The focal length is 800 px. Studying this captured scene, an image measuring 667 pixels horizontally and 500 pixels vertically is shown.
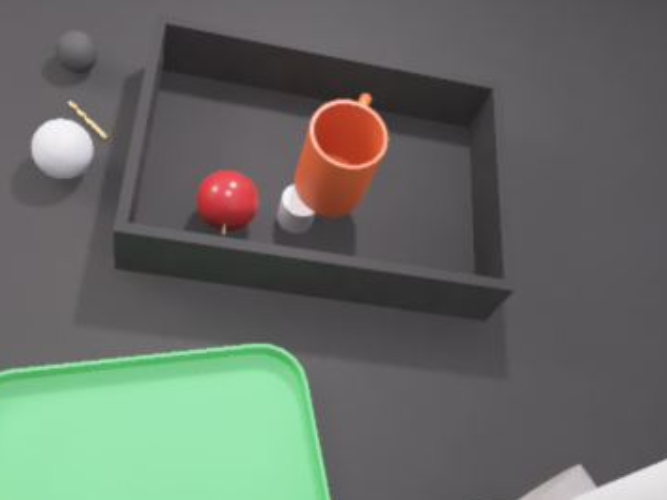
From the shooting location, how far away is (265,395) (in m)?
0.745

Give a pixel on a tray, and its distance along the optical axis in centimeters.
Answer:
(136,478), 68.4 centimeters

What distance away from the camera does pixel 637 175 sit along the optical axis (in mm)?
988

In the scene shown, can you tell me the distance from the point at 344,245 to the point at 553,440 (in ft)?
0.949

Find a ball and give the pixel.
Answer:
[62,149]

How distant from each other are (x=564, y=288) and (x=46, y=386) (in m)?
0.544

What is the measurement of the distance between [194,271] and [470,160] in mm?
357

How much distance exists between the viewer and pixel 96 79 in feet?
2.869

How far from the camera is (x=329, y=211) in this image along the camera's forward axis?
2.629 ft

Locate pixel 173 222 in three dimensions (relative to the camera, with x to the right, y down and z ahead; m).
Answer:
(-0.160, -0.027, 0.810)

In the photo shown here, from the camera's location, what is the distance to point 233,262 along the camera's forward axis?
75.1 centimetres

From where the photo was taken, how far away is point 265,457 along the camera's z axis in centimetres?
71.7

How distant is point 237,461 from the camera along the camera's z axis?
2.328 feet

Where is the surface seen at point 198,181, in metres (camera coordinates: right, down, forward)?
(-0.141, -0.071, 0.839)

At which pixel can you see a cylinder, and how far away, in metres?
(294, 213), 0.804 metres

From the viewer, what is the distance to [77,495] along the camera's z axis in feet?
2.187
